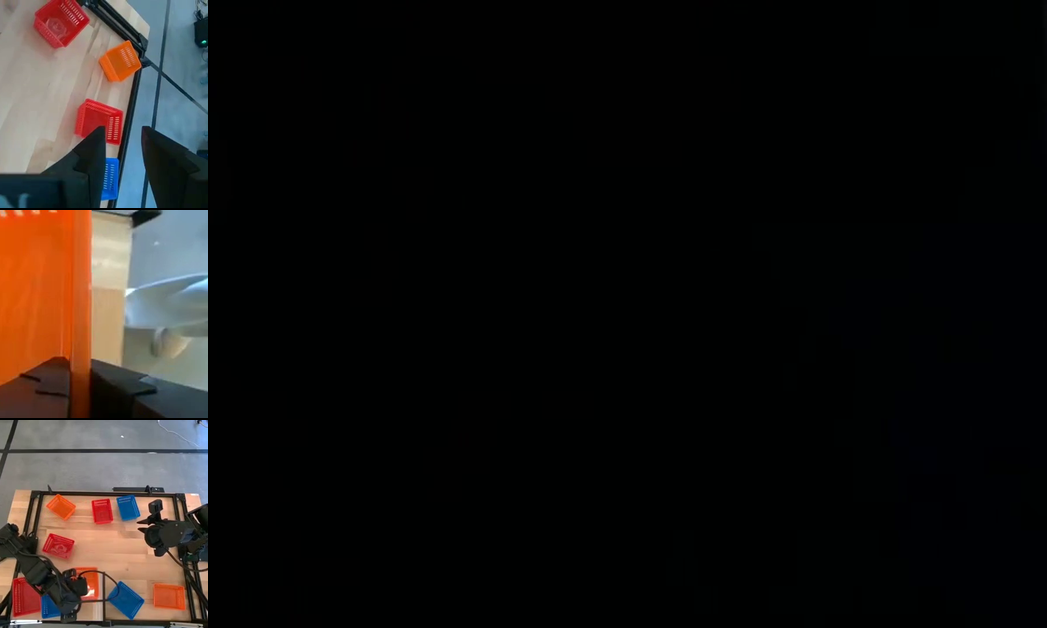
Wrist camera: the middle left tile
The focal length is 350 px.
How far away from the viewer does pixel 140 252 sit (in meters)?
1.57

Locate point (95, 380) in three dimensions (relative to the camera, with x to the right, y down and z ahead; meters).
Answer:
(-0.002, 0.016, 0.086)

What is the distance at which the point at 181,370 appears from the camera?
1.57 meters

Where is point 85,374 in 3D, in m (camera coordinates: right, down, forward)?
(-0.005, 0.016, 0.090)

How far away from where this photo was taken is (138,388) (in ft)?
0.23

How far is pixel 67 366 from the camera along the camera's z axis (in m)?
0.09

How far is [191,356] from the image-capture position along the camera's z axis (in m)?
1.60

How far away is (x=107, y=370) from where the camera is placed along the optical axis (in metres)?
0.09

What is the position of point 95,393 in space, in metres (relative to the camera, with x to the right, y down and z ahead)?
(-0.002, 0.018, 0.080)

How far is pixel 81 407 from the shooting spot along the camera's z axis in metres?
0.09

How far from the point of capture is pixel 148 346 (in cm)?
151.4

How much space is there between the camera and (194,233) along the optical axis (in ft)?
5.67
